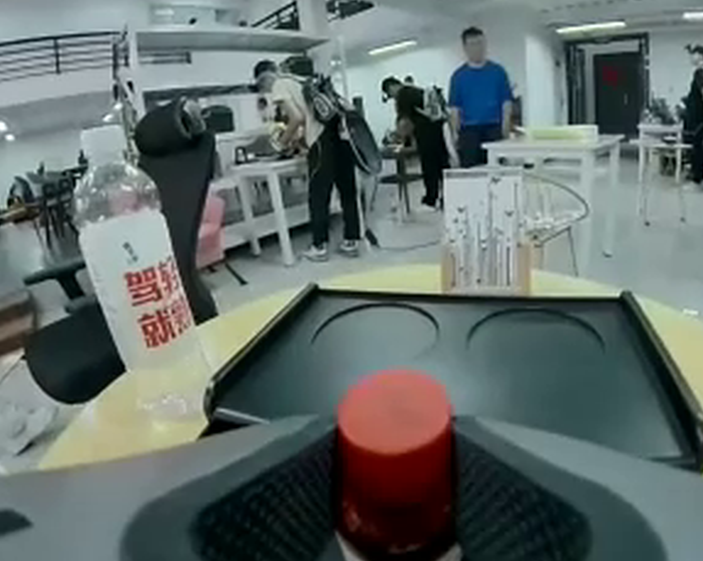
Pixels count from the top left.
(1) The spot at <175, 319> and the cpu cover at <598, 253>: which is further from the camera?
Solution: I can't find the cpu cover in this picture.
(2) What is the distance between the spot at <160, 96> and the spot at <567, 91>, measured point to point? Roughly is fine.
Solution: The distance is about 525 cm.
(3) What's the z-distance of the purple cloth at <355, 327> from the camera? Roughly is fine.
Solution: I don't see any purple cloth in this image.
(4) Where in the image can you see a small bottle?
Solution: <398, 491>
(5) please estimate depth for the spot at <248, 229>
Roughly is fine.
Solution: About 323 cm.
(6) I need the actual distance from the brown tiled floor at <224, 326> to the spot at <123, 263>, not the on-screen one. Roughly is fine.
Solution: I don't see a brown tiled floor.
